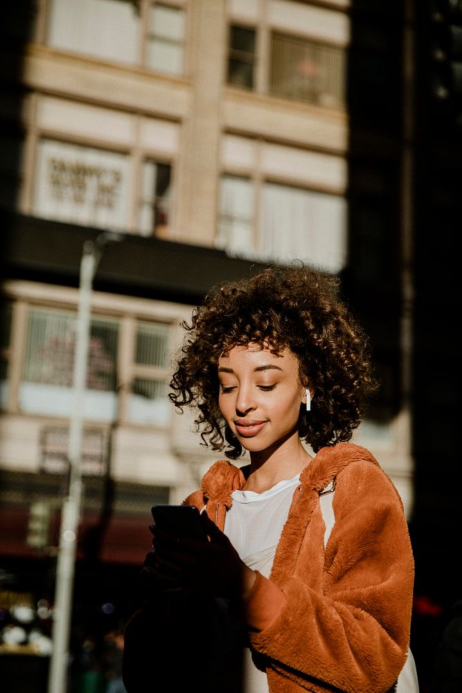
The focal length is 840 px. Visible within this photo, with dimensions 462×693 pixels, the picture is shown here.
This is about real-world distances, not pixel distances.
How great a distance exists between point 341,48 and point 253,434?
23.5 m

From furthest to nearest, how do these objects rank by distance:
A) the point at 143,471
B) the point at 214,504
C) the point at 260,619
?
the point at 143,471, the point at 214,504, the point at 260,619

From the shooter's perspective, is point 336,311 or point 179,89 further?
point 179,89

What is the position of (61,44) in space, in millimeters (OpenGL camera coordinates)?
(-4327, 7723, -21469)

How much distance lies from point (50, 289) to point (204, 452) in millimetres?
5417

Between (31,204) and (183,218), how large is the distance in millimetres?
3799

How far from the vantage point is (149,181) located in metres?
21.7

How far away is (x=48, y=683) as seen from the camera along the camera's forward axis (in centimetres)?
1506

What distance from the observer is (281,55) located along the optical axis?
2358cm

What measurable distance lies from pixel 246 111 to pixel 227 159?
1520 mm

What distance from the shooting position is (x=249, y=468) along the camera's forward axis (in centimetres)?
299

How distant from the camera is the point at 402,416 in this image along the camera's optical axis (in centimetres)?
2200

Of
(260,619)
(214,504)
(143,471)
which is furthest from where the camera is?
(143,471)

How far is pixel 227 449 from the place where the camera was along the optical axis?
12.1 feet

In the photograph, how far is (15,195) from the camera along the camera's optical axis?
67.5ft

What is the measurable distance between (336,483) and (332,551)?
21cm

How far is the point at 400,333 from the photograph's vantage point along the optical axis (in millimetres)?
22500

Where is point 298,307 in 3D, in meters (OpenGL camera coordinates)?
(0.23, 0.14, -2.92)

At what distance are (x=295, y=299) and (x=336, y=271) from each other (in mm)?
19397

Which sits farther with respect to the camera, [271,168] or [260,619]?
[271,168]

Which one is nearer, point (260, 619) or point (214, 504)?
point (260, 619)

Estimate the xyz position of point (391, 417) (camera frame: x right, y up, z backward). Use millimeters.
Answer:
(4231, -1877, -22172)

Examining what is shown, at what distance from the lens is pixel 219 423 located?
3.27 metres
